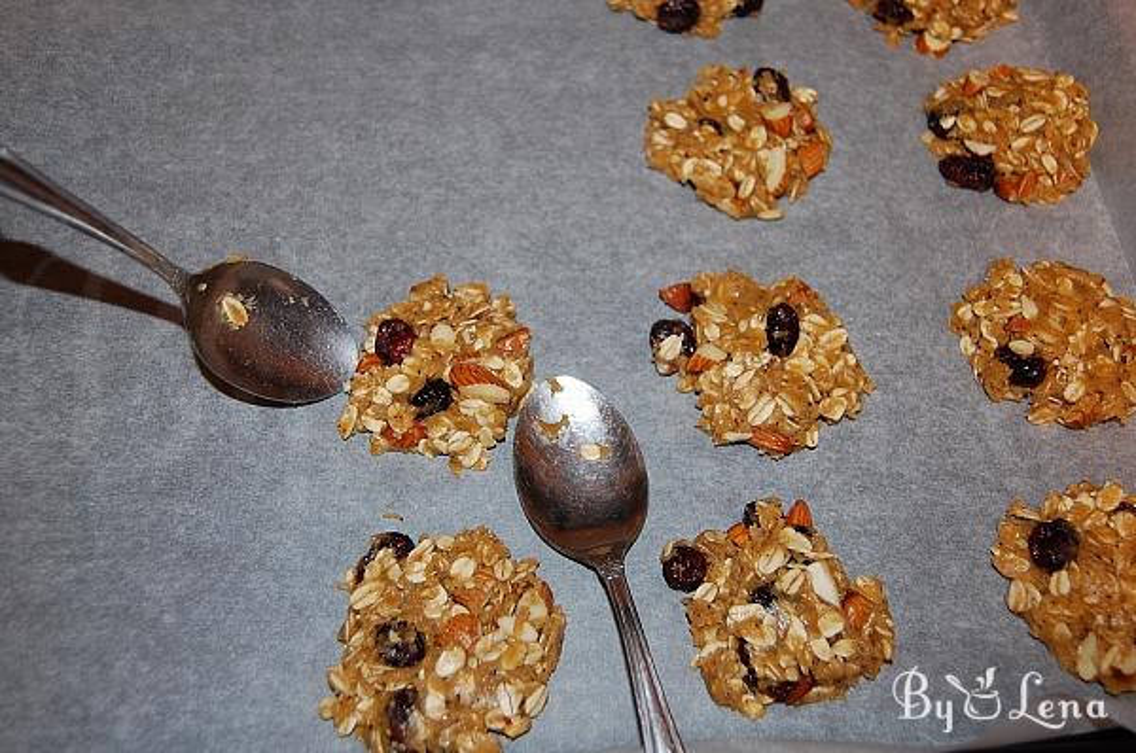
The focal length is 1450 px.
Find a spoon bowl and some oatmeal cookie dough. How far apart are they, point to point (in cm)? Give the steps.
Spoon bowl: pixel (576, 481), depth: about 38.6 cm
Oatmeal cookie dough: pixel (777, 612), depth: about 37.8 cm
Gap in the image plane: about 6.2 cm
Depth gap = 38.6 - 37.8 = 0.8 cm
Total distance = sqrt(gap in the image plane^2 + depth gap^2) = sqrt(6.2^2 + 0.8^2) = 6.3 cm
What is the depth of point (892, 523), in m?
0.404
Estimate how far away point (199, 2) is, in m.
0.458
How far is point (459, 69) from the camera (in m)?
0.456
